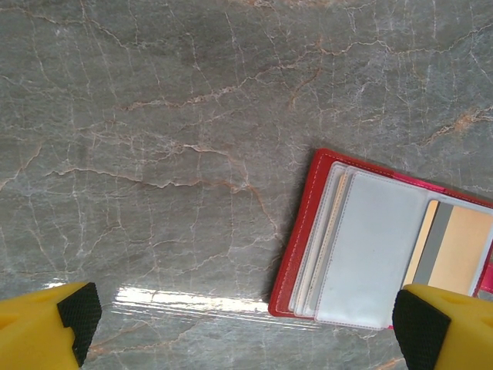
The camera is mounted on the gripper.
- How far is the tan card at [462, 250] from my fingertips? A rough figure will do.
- around 7 in
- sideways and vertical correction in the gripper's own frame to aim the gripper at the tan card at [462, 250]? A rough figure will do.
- 6 in to the right / 2 in down
